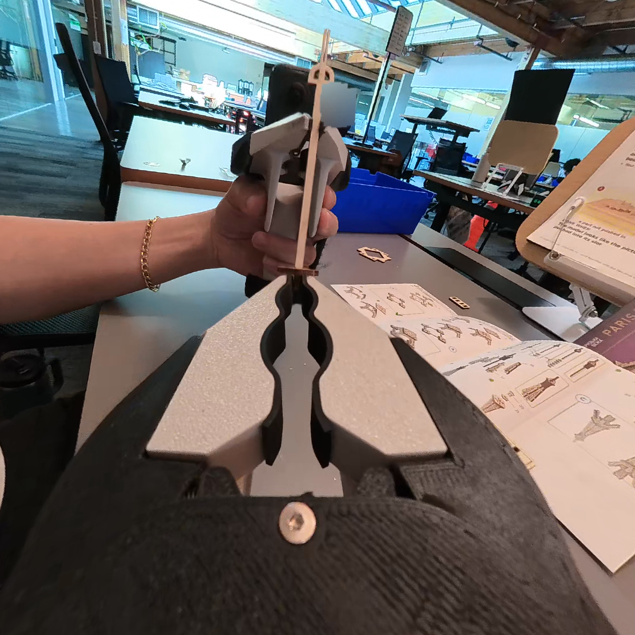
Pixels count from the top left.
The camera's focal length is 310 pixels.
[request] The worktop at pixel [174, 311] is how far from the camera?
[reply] From the viewpoint of this photo, the worktop at pixel [174, 311] is 11.9 inches away.
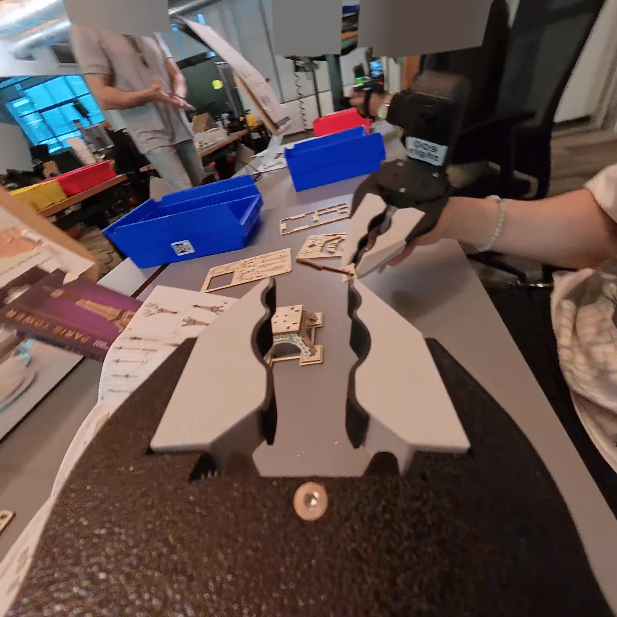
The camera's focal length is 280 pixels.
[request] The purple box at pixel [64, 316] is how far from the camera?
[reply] From the viewpoint of this photo, the purple box at pixel [64, 316] is 12.9 inches away.
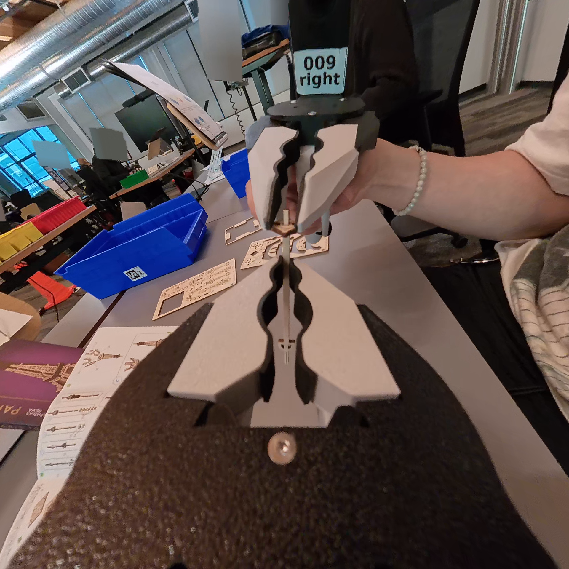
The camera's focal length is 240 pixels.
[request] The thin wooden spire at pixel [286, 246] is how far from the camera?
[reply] From the viewpoint of this photo, the thin wooden spire at pixel [286, 246] is 4.8 inches away.
